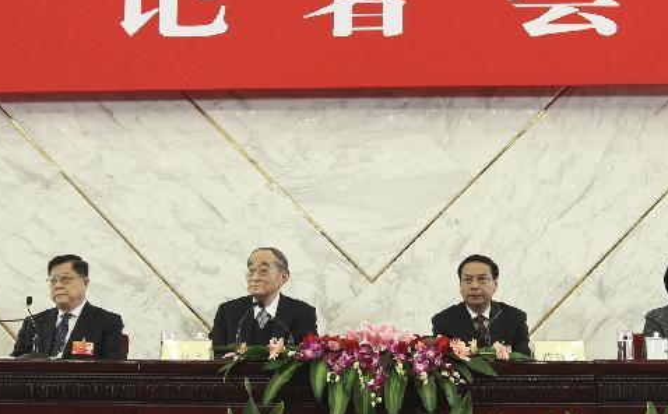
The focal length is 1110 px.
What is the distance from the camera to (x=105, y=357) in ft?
14.4

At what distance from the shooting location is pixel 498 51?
4927mm

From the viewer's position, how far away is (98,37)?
5.07 m

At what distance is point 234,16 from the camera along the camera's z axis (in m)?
5.05

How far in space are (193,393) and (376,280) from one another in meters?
2.32

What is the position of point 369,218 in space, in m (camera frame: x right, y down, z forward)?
(0.16, 0.05, 5.05)

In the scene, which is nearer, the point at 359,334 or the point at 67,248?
the point at 359,334

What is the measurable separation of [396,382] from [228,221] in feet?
8.50

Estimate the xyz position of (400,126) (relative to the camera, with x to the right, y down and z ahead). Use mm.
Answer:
(307, -371, 5121)

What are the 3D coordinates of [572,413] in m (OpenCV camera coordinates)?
(0.57, 0.49, 2.67)

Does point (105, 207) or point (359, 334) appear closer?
point (359, 334)

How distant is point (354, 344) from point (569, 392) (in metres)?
0.53

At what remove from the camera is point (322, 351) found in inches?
106

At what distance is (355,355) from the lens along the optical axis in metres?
2.68

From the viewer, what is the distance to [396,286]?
4992mm

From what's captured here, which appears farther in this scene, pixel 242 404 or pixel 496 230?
pixel 496 230

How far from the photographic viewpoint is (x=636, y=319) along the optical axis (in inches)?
192

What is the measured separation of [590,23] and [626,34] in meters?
0.17

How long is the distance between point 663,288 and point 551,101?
985mm

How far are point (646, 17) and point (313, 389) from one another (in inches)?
118

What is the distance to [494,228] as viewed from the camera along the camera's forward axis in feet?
16.4
